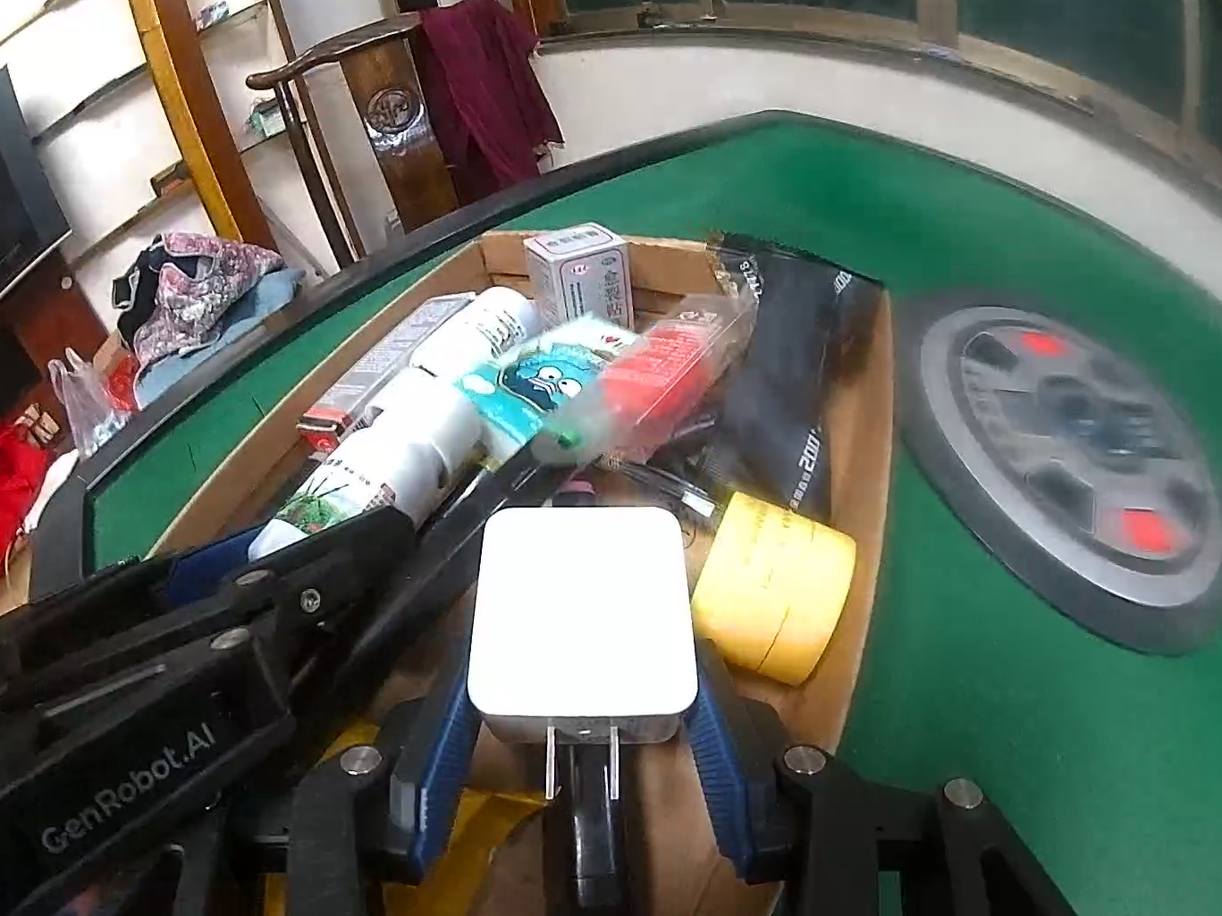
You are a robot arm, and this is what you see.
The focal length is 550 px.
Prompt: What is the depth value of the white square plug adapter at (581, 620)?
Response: 112 mm

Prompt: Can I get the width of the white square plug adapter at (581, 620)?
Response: 45 mm

